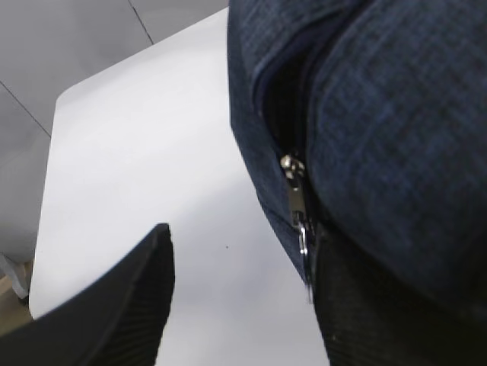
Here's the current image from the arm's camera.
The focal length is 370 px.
wrist camera vertical offset from the gripper axis to the bag at [380, 114]
Tell me briefly.
Target offset 53mm up.

Do I correct left or right to get aligned with the bag at [380, 114]? Tell me briefly.
Looks like right.

Depth estimate for the bag at [380, 114], please. Tell me briefly.
Roughly 73mm from the viewpoint.

